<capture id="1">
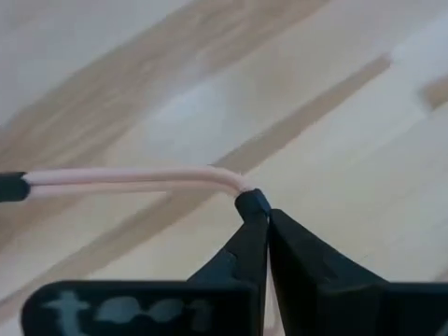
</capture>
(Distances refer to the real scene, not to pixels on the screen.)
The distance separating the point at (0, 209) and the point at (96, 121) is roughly 7.5 cm.
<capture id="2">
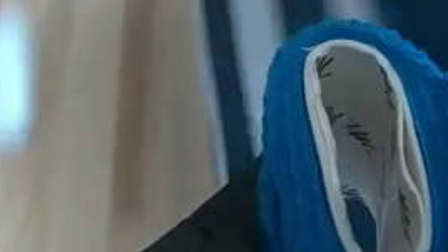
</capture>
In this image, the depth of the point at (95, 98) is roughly 42.8 cm.
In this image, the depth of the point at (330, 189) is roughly 7.5 cm.
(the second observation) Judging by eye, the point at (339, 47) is 8.5 cm from the camera.
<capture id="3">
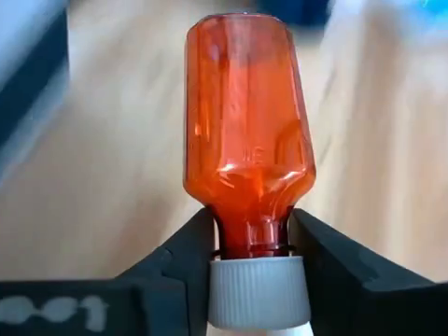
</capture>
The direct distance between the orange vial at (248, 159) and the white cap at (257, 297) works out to 3.8 cm.
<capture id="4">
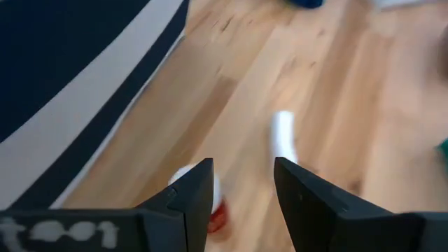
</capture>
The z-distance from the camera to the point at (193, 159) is 26.6 cm.
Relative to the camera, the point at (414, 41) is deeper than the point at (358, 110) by 6.6 cm.
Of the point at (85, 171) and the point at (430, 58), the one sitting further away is the point at (430, 58).
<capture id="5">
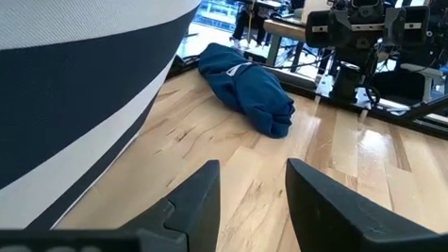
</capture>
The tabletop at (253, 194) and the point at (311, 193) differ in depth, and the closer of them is the point at (311, 193).
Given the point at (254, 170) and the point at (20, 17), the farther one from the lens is the point at (254, 170).
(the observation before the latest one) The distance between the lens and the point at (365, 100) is 29.6 cm.
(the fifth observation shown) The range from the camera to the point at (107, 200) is 32.0 cm.
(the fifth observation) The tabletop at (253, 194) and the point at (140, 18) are 28.4 cm apart.
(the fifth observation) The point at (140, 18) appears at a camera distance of 13.2 cm.
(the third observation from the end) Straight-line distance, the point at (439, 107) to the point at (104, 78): 31.6 cm.
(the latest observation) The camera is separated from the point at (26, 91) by 8.9 cm.
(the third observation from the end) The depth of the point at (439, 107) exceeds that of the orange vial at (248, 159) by 18.0 cm.
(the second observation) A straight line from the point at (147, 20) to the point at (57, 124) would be 14.0 cm long.
